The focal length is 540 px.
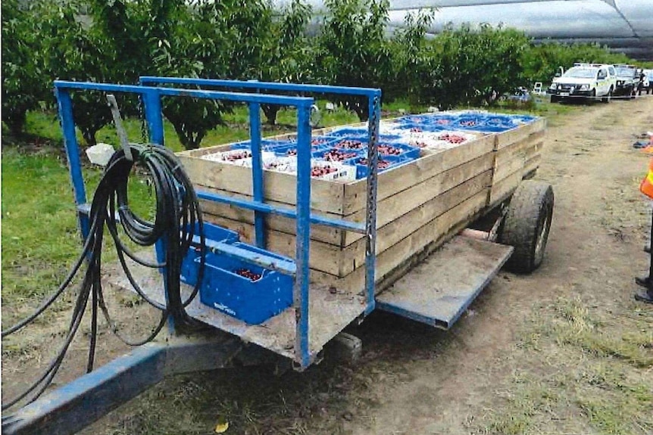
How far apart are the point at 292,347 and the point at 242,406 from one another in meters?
0.83

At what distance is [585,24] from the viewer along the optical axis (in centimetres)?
3091

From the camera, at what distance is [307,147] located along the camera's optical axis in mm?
2047

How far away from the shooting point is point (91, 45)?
705cm

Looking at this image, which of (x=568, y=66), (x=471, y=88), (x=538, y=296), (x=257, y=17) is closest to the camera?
(x=538, y=296)

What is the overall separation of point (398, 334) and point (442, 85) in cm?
1278

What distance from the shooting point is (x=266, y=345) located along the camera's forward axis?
2322mm

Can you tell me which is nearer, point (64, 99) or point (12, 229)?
point (64, 99)

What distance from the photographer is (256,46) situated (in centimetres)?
868

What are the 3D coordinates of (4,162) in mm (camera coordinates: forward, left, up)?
(8398, 4969, 855)

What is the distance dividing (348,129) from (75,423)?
3.46m

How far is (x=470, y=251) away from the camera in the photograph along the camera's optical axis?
13.1ft

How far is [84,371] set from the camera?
321cm

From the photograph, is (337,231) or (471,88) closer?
(337,231)

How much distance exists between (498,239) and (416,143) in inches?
45.1

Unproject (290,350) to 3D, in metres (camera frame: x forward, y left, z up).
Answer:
(2.29, 0.15, -0.56)

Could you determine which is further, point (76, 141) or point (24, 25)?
point (24, 25)

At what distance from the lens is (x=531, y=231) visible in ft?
14.1

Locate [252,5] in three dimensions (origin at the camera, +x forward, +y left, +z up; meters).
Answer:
(8.20, 1.11, 3.20)

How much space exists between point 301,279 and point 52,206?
4891 millimetres

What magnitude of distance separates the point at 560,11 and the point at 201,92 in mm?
32302

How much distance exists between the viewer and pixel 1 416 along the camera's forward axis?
1749mm

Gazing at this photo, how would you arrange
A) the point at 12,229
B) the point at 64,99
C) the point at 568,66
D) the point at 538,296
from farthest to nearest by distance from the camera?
the point at 568,66, the point at 12,229, the point at 538,296, the point at 64,99
